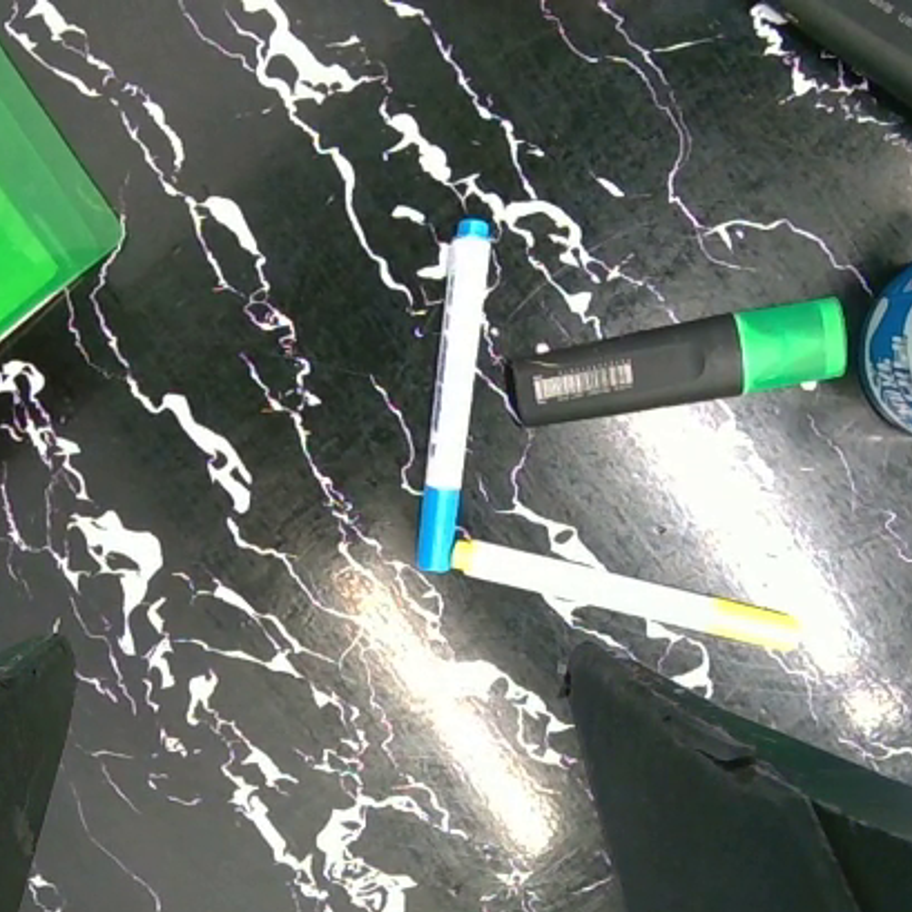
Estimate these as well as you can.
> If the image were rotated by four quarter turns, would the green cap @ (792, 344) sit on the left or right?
right
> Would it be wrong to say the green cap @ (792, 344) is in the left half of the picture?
yes
